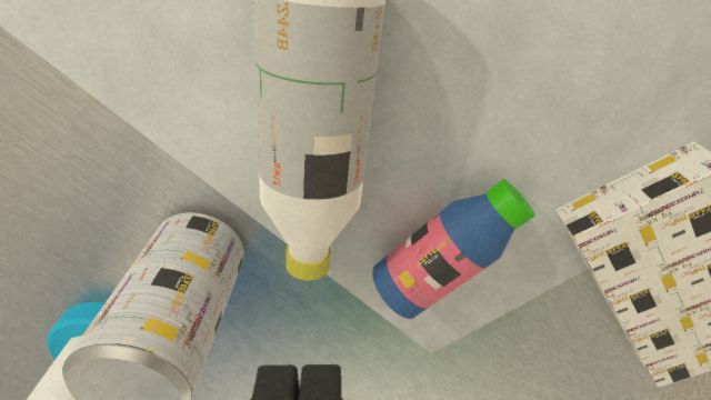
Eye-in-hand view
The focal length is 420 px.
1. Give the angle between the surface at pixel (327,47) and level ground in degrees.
Approximately 12 deg.
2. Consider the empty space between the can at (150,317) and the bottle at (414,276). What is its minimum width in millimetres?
Approximately 97 mm.
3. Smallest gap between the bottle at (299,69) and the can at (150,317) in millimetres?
Approximately 39 mm.
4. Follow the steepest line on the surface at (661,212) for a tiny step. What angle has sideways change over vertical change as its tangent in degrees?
Approximately 90 deg.
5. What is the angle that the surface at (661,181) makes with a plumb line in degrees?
Approximately 0 deg.
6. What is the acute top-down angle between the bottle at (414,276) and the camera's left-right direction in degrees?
Approximately 48 deg.
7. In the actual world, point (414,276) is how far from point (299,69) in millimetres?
Approximately 153 mm.
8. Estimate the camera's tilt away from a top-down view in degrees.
Approximately 33 deg.
